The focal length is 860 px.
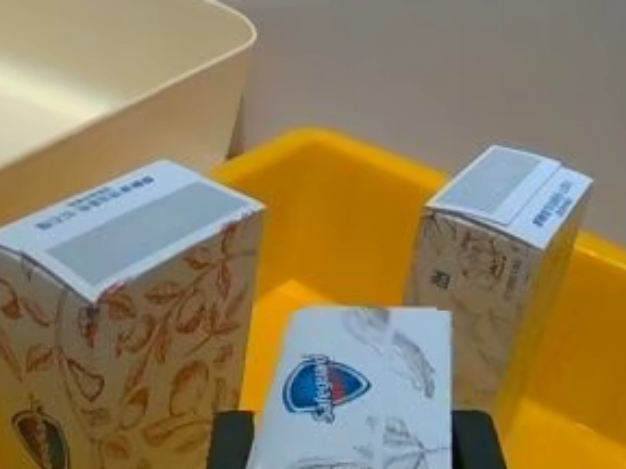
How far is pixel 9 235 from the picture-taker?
0.185 meters

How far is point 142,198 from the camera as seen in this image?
0.207 meters

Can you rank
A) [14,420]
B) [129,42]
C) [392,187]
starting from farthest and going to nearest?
[129,42] > [392,187] > [14,420]

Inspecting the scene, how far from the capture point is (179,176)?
0.221 meters

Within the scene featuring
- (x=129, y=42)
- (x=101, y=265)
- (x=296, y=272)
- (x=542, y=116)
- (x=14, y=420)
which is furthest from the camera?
(x=129, y=42)

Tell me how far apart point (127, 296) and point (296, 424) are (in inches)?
1.95

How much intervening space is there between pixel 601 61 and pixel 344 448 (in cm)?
27.8

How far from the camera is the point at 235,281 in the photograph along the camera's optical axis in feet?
0.703

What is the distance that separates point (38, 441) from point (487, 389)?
12.5 centimetres

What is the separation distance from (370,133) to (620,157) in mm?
122

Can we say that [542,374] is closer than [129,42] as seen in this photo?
Yes

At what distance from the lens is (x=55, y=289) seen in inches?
6.86

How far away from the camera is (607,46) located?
14.55 inches

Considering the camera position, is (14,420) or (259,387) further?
(259,387)

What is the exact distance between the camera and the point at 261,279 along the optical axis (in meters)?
0.349

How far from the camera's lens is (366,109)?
1.426 feet

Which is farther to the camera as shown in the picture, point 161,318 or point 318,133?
point 318,133

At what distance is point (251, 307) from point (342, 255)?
0.128m

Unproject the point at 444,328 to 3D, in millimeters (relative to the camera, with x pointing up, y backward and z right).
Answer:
(-19, -169, 26)

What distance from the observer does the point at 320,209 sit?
1.142 feet

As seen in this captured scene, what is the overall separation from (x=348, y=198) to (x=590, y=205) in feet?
0.421

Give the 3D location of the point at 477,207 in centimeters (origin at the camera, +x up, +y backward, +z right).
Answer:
(0.7, -23.5, 4.5)

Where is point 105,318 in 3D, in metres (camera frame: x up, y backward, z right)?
(-0.017, -0.174, -0.043)
